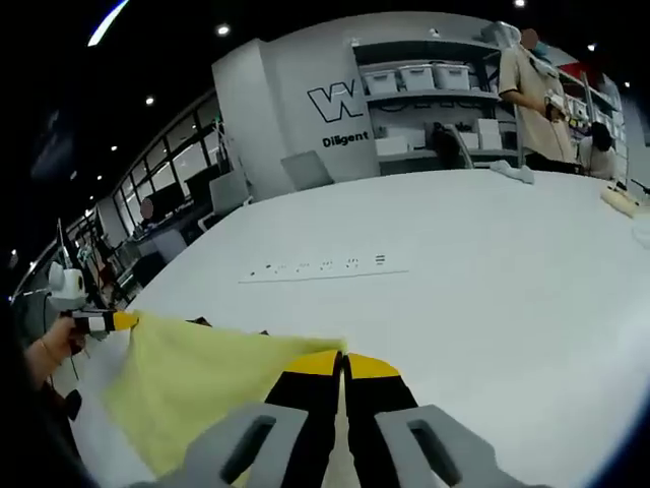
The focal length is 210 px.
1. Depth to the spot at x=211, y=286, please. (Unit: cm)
37.6 cm
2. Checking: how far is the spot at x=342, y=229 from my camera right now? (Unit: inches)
17.8 in
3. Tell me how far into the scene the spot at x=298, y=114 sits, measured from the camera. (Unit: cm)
207.3 cm
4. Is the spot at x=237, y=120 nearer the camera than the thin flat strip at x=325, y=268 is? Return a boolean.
false
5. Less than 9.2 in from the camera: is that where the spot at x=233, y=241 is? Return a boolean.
false
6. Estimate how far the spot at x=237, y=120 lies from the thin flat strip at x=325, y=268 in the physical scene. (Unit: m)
2.506 m
